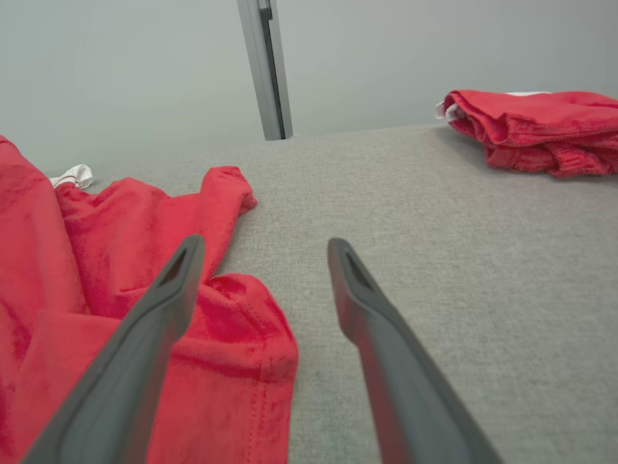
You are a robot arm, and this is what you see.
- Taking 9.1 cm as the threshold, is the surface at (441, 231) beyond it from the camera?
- Yes.
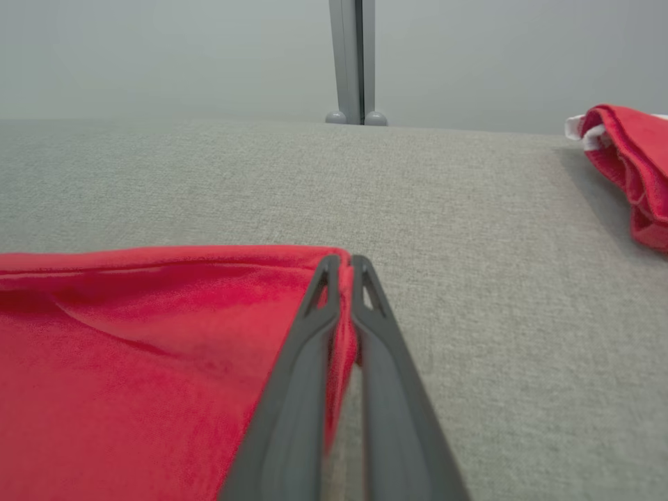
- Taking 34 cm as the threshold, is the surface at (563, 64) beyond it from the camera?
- Yes.
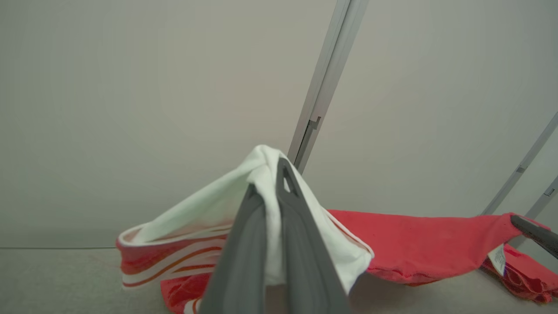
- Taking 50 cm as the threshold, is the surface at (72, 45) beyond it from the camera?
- No.
